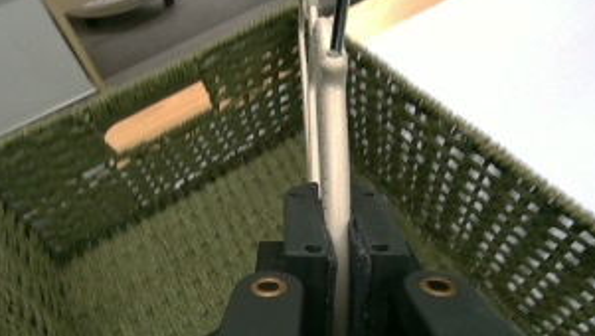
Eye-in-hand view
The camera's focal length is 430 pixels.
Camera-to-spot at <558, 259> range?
0.219 m
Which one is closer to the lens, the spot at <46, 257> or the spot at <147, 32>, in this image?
the spot at <46, 257>
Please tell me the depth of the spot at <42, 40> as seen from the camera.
1.228 m
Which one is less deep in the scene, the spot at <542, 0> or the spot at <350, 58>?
the spot at <350, 58>
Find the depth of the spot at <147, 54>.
1.627 m
